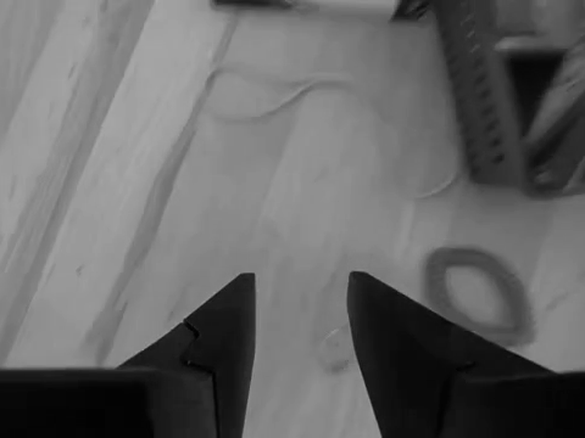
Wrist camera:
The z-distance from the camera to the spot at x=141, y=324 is 7.6 in.
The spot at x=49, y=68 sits 8.0 in from the camera.
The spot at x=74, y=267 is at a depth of 7.6 in.
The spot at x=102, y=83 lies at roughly 8.0 in from the camera.
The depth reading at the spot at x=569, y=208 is 8.4 in.
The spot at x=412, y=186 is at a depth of 8.2 in.
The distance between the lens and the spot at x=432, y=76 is 8.5 in.
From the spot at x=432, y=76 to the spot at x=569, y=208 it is 3.9 in.
